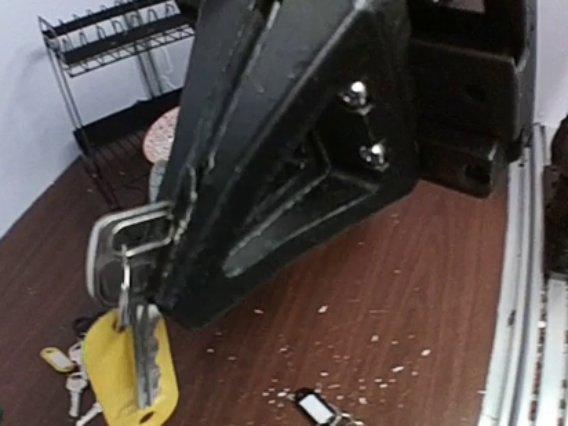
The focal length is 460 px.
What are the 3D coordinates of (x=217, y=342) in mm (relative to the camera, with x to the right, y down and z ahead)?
(-69, 134, 464)

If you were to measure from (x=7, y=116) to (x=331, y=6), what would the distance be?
700 mm

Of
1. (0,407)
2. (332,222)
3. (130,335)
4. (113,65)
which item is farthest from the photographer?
(113,65)

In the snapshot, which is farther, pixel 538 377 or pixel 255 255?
pixel 538 377

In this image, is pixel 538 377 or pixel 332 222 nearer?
pixel 332 222

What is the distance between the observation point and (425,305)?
464 millimetres

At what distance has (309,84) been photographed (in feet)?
0.292

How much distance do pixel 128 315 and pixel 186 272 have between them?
0.016 m

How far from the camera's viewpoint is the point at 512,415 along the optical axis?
1.184ft

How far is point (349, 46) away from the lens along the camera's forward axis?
3.50 inches

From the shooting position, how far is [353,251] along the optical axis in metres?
0.532

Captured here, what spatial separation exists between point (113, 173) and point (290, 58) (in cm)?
67.7

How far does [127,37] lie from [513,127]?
482mm

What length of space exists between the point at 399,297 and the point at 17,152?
603mm

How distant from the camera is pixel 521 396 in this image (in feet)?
1.220

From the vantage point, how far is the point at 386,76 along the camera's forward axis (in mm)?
100

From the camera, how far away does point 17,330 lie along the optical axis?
501 millimetres

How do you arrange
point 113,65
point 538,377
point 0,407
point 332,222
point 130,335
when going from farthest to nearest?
point 113,65 → point 0,407 → point 538,377 → point 332,222 → point 130,335

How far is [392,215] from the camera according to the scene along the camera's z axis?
56.5 centimetres

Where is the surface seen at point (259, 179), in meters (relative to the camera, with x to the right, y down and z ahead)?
(-0.005, -0.007, 0.095)

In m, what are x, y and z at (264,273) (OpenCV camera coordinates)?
(-0.005, 0.014, 0.110)

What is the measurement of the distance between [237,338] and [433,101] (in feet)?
1.292

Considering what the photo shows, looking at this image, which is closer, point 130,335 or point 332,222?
point 130,335
